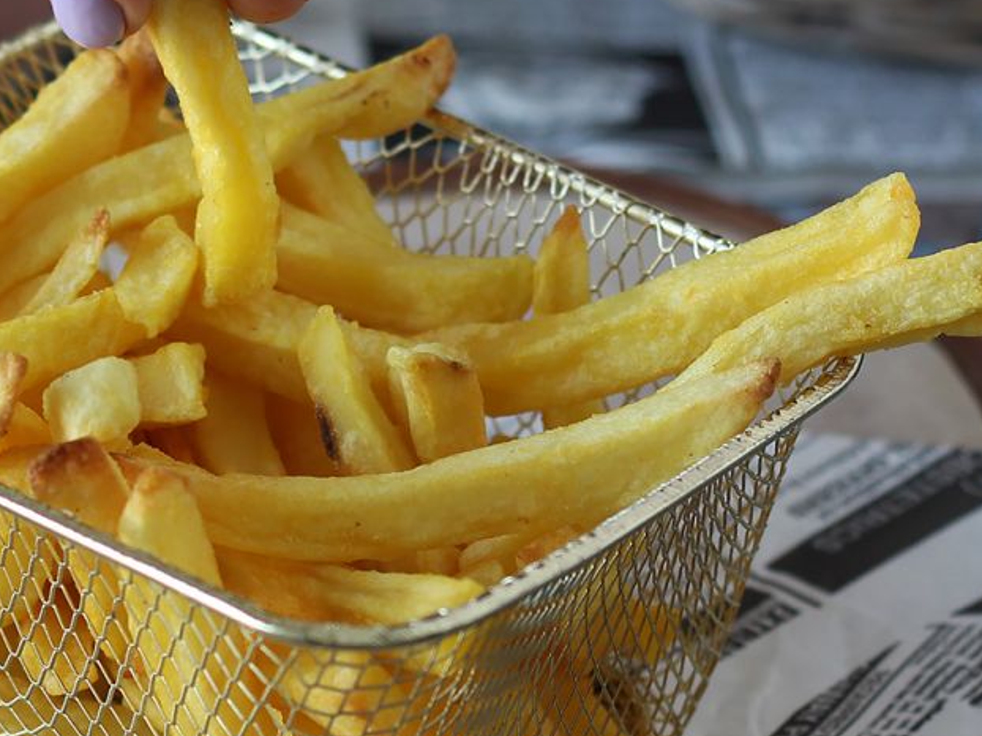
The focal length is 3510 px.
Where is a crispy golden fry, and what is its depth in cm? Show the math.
Location: (485, 479)
Edges: (218, 540), (775, 386)
Span in the image = √((775 − 218)² + (540 − 386)²) = 578 px
Real span ≈ 5.4 cm
Distance = focal length × real span ÷ span in the image = 3510 × 5.4 ÷ 578 = 32.8 cm
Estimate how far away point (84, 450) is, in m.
0.323
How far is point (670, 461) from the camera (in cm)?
33.1
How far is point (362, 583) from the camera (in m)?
0.334
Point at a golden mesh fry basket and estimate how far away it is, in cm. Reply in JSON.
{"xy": [174, 653], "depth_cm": 32.7}
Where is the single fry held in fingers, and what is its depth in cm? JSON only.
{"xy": [217, 130], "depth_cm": 34.6}
